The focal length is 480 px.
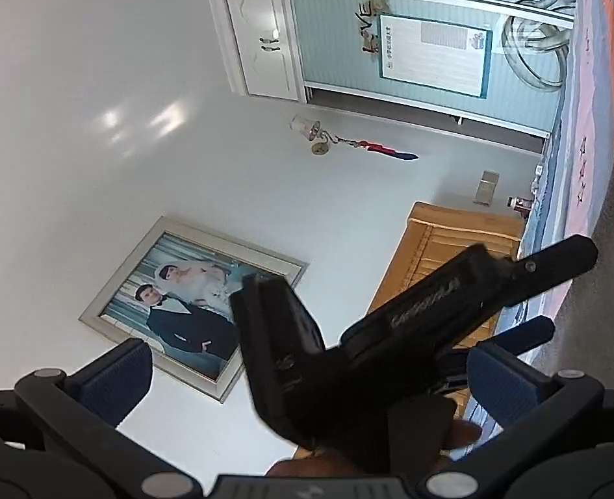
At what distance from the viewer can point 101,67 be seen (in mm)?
2268

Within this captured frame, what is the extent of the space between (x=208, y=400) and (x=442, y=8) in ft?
7.25

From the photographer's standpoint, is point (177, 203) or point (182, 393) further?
point (177, 203)

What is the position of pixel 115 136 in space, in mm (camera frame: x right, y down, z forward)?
(-1073, -624, 2520)

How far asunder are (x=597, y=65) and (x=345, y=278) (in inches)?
72.45

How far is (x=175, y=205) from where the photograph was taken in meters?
2.71

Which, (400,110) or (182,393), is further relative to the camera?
(400,110)

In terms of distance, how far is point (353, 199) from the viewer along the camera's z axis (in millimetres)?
2571

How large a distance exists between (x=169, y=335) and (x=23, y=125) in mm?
1222

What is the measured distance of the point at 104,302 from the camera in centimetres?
235.3

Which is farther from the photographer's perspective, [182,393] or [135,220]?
[135,220]

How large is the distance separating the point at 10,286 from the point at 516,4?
2.91m

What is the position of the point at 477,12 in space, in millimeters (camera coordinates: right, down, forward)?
(869, -1199, 2158)

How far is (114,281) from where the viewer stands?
2428 millimetres

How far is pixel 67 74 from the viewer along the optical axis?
6.843ft

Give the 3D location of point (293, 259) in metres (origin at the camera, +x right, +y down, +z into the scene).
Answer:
(-0.066, 0.049, 2.374)

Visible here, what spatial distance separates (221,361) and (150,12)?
6.296ft

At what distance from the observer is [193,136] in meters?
3.05

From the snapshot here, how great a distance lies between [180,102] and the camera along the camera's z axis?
114.01 inches

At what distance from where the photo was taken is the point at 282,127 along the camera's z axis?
10.038 feet

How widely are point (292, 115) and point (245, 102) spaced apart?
387 mm
